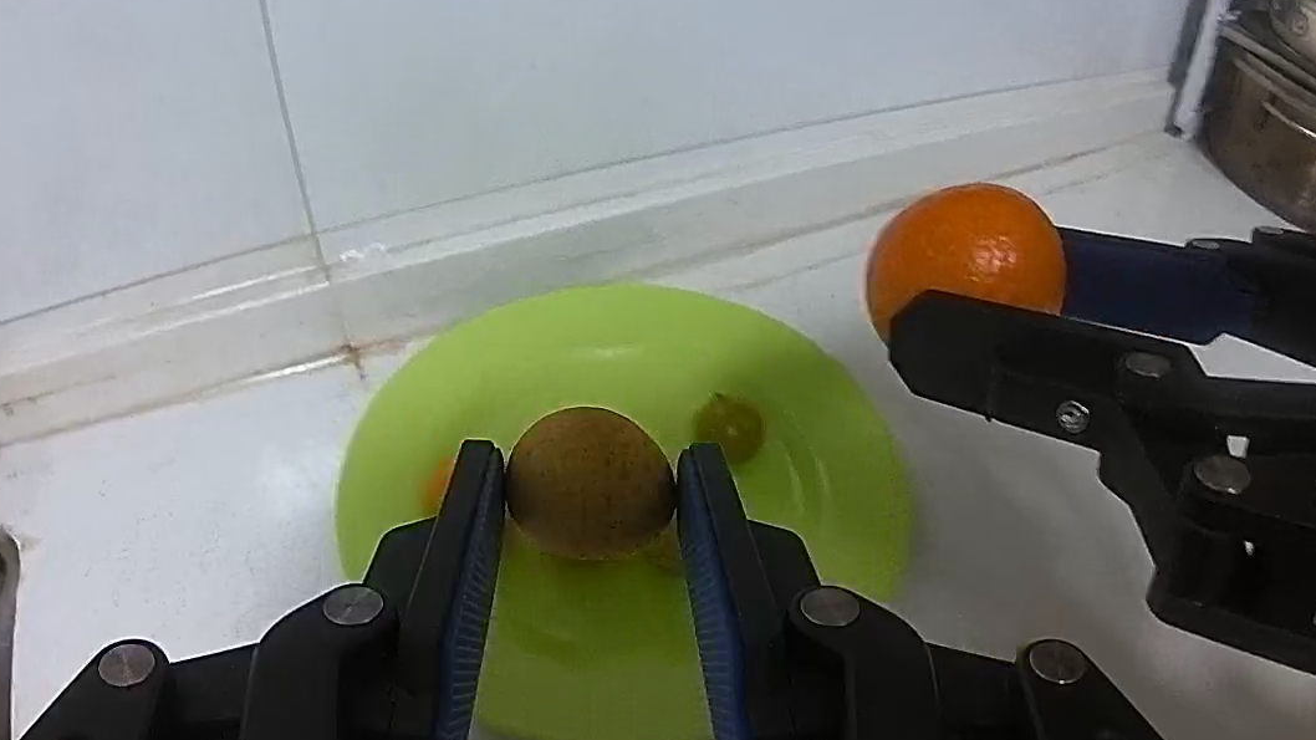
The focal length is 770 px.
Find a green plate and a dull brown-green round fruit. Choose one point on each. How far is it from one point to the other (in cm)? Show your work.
Green plate: pixel (830, 422), depth ≈ 29.9 cm
Dull brown-green round fruit: pixel (590, 480), depth ≈ 11.1 cm
Gap in the image plane ≈ 10.3 cm
Depth gap = 29.9 - 11.1 = 18.8 cm
Distance = √(gap in the image plane² + depth gap²) = √(10.3² + 18.8²) = 21.4 cm
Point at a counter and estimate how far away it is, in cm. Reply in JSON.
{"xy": [164, 509], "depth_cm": 28.2}
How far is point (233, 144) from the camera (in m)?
0.292
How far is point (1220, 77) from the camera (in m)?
0.484
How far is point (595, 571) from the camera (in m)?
0.259
